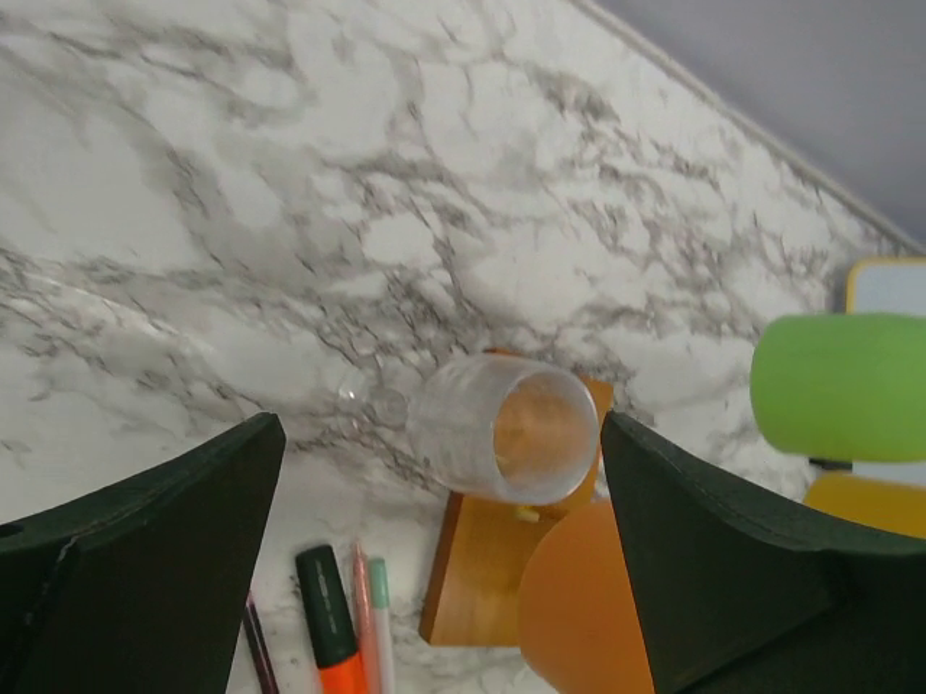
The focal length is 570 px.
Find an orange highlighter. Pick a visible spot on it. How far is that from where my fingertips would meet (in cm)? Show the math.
Where the fingertips would meet: at (442, 426), depth ≈ 14.9 cm
Orange highlighter: at (336, 649), depth ≈ 35.8 cm
Ahead = object depth - fingertip depth = 35.8 - 14.9 = 20.9 cm
Right of the fingertips ≈ -7.7 cm
Down from the fingertips ≈ 17.0 cm
Total distance = sqrt(ahead^2 + right^2 + down^2) = sqrt(20.9^2 + (-7.7)^2 + 17.0^2) = 28.0 cm
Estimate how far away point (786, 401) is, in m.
0.29
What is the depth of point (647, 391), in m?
0.52
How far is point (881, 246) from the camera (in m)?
0.74
